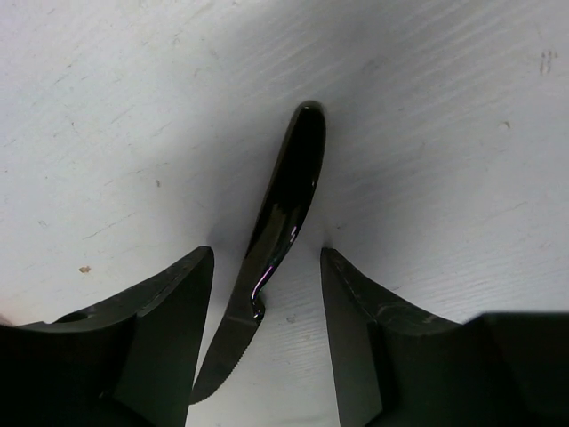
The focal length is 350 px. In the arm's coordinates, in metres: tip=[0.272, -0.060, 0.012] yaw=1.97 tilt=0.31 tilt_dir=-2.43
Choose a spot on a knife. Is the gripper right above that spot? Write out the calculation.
Knife: pixel (289, 195)
Spot straight below the gripper: (265, 256)
Offset right in the picture ≈ 0.010 m
Offset up in the picture ≈ 0.033 m
Picture right, in the arm's axes = (cos(yaw), sin(yaw)) = (cos(1.97), sin(1.97)) = (-0.389, 0.921)
Picture up, in the arm's axes = (-sin(yaw), cos(yaw)) = (-0.921, -0.389)
Move = offset right · picture right + offset up · picture up = 0.010 · (-0.389, 0.921) + 0.033 · (-0.921, -0.389) = (-0.034, -0.004) m
Goal = tip + move = (0.272, -0.060) + (-0.034, -0.004) = (0.238, -0.064) m
Distance to move = √((-0.034)² + (-0.004)²) = 0.034 m
Lined up (within 0.02 m)? 0.034 ≥ 0.02, so no
